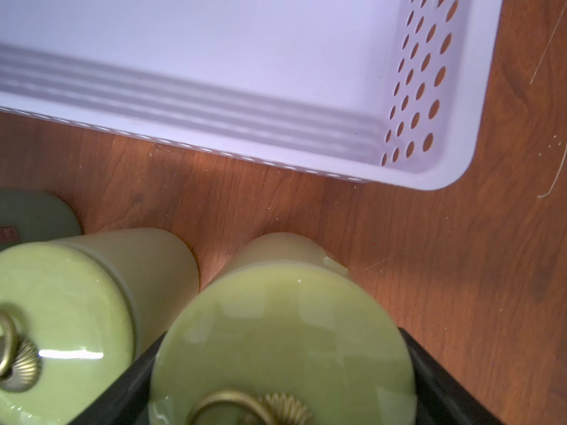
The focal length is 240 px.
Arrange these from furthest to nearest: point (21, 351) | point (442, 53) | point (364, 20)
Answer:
point (364, 20), point (442, 53), point (21, 351)

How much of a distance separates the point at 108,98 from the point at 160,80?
1.63 inches

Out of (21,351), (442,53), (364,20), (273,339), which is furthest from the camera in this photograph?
(364,20)

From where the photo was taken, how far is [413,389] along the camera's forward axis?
6.9 cm

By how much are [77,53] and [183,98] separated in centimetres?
8.7

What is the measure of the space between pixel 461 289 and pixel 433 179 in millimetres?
125

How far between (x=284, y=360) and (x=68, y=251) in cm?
9.8

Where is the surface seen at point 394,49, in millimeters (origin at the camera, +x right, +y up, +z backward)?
(82, 112, -174)

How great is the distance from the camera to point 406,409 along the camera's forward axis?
67 millimetres

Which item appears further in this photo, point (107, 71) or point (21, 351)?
point (107, 71)

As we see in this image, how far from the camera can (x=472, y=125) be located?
9.8cm

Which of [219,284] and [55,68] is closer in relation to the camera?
[219,284]

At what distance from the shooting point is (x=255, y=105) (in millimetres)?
178

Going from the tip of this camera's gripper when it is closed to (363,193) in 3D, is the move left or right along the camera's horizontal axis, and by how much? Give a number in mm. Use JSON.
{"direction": "right", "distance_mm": 59}

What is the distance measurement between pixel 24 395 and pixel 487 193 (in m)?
0.276

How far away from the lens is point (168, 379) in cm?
6.5

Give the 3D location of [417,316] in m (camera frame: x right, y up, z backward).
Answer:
(0.100, -0.072, -0.179)

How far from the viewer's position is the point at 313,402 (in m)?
0.062

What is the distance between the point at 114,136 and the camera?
0.181 metres

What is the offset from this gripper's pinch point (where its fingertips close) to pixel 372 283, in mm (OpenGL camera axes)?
(66, 0, -83)

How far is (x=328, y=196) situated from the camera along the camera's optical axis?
0.179 meters

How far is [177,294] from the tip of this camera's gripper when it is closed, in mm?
81

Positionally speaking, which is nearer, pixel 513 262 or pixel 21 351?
pixel 21 351

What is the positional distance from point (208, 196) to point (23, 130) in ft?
0.488

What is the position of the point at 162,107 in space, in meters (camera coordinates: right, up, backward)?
(-0.091, 0.074, -0.179)

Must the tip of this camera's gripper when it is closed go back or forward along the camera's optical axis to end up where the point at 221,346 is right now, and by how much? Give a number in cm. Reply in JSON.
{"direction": "back", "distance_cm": 3.2}

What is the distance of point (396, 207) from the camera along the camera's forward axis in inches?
7.00
